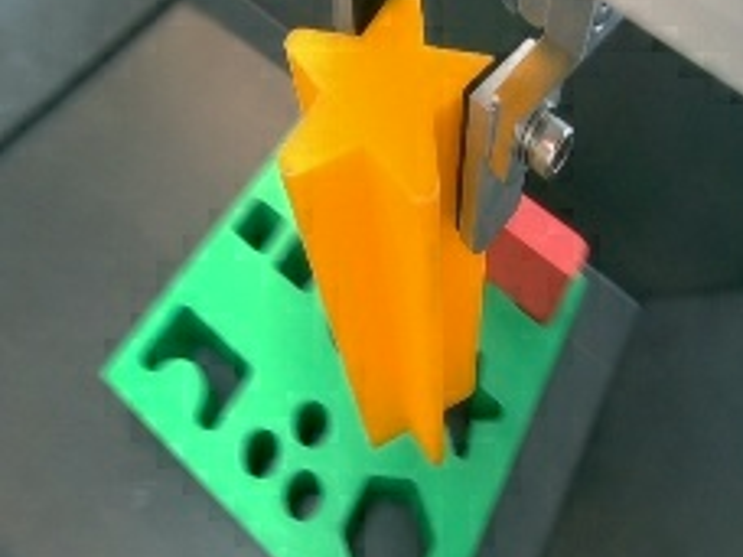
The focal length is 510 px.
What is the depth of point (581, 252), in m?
0.308
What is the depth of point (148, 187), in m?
0.425
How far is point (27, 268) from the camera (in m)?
0.389
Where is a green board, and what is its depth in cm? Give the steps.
Location: (268, 431)
Opposite edges: (134, 331), (504, 486)
Size in pixels = √((504 − 134)² + (486 − 331)²) = 401 px
Actual size ≈ 24.3 cm
Distance = focal length × actual size / size in pixels = 510 × 24.3 / 401 = 30.9 cm
